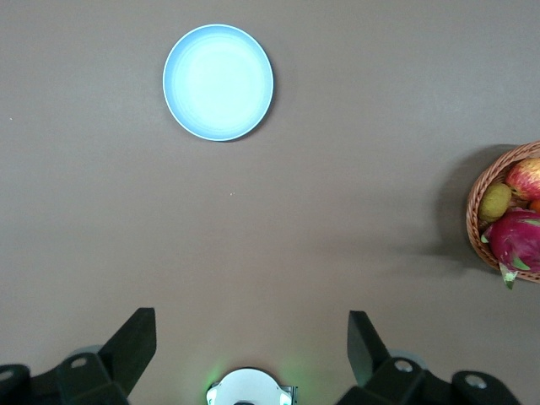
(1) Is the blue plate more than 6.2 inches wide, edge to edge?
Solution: yes
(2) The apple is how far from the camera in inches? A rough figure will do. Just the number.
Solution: 21
